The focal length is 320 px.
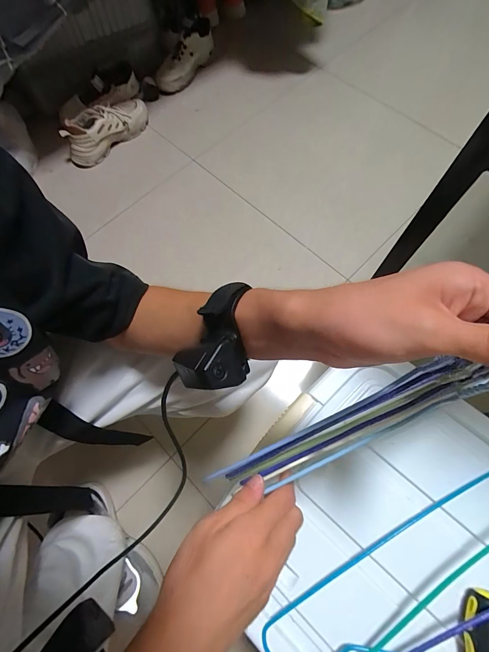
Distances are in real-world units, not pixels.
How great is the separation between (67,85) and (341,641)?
141.1 centimetres

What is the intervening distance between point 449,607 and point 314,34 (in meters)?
1.502

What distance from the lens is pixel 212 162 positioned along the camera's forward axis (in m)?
0.979

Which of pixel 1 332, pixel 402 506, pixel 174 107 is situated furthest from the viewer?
pixel 174 107

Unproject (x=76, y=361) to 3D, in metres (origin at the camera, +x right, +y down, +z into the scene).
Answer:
(-0.214, 0.045, 0.405)

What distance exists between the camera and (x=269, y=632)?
33.1 cm

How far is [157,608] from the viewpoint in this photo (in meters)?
0.218

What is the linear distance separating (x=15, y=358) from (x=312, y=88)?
4.236ft

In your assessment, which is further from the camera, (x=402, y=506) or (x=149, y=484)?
(x=149, y=484)

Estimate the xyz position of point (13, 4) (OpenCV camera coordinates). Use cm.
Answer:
(-48.4, -67.4, 66.8)

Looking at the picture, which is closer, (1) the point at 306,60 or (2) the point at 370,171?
(2) the point at 370,171

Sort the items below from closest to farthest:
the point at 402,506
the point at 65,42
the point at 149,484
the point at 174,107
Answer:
the point at 402,506 → the point at 149,484 → the point at 65,42 → the point at 174,107

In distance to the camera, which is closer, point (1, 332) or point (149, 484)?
point (1, 332)

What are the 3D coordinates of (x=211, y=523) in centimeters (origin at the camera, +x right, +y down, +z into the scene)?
(-2.6, 15.5, 25.0)

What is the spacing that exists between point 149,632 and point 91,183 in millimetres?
1106

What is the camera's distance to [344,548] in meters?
0.365

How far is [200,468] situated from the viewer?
0.683m

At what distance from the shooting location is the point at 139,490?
26.01 inches

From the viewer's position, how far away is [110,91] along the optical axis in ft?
3.300

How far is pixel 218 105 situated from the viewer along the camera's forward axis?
1.084m

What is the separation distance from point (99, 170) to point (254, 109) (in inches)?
22.35

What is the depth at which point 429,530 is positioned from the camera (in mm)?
366

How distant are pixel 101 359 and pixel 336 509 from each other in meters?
0.342
